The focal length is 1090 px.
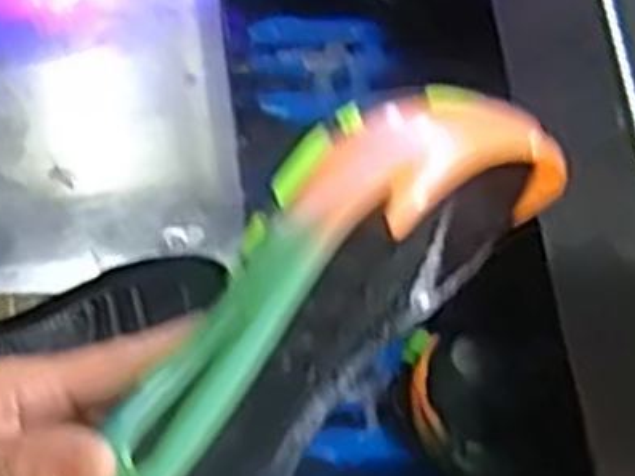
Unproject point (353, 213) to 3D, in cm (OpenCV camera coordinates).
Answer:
(1.0, -0.7, 34.3)

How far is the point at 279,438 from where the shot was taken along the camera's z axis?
0.38 meters

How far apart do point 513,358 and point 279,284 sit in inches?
17.97

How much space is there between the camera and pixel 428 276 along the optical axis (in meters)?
0.40

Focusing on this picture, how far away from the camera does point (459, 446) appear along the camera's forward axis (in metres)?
0.81

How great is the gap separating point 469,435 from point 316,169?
1.598 ft

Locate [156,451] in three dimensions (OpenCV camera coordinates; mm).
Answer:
(-47, 64, 324)

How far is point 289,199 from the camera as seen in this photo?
0.35 meters

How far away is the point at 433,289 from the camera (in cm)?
40.5

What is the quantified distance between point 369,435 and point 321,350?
0.47 m

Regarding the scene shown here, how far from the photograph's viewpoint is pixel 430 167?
337mm

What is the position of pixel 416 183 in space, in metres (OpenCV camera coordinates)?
(0.028, -0.015, 0.335)

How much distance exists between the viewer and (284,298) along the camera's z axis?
33.6 cm

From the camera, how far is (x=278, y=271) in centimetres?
34.1

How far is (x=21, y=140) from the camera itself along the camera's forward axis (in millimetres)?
809
